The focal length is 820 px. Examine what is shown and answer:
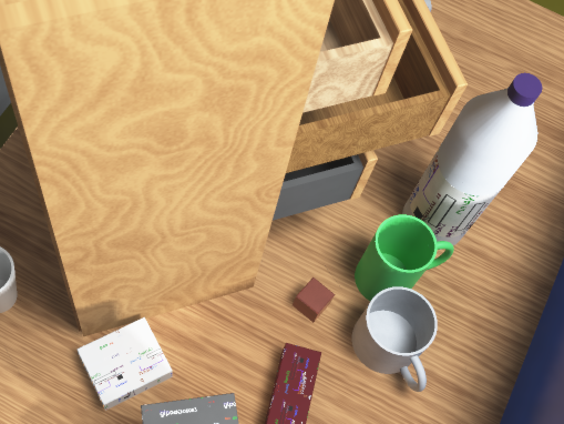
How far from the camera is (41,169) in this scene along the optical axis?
61.7 cm

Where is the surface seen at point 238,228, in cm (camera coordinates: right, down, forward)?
(-4.5, 1.7, 85.2)

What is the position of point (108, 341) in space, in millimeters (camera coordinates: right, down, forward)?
(-204, 152, 953)

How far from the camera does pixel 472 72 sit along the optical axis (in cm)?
123.6

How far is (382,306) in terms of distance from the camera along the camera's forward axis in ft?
3.384

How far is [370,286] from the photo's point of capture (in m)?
1.022

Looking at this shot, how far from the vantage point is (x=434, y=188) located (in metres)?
0.993

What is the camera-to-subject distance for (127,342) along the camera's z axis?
0.956 meters

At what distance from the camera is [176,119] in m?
0.623

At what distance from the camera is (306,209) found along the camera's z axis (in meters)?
0.946

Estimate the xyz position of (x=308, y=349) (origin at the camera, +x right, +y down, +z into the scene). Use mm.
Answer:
(32, 163, 975)

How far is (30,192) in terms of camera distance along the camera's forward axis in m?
1.056
